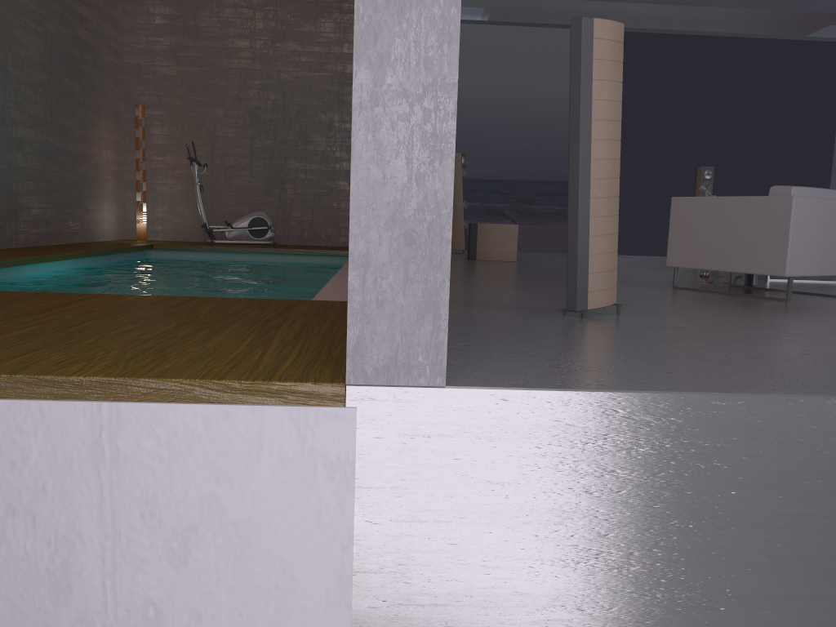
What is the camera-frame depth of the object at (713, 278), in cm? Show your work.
Edges: (699, 277), (727, 278)
Real span across the view ≈ 25.2 cm
Span in pixels = √((727 − 699)² + (278 − 277)²) = 28 px
Focal length ≈ 720 px
Depth = focal length × real span / span in pixels = 720 × 25.2 / 28 = 648.0 cm
